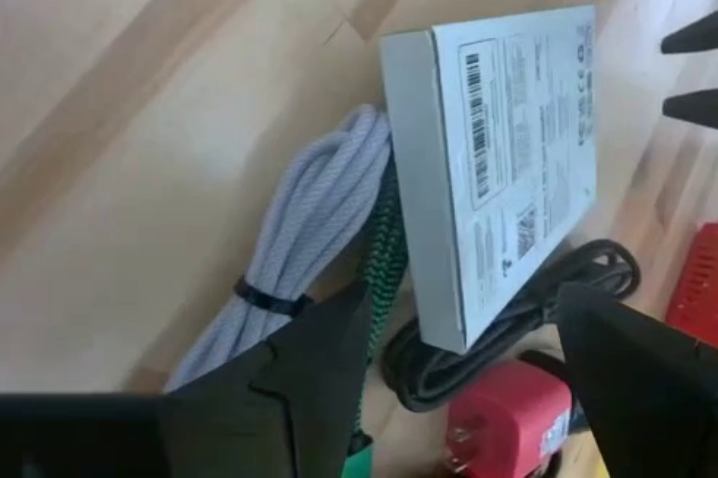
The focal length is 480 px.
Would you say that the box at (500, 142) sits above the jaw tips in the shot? yes
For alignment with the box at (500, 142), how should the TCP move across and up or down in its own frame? 1.1 centimetres to the right, then 3.0 centimetres up
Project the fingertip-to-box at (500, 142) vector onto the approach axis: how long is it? 3.2 centimetres
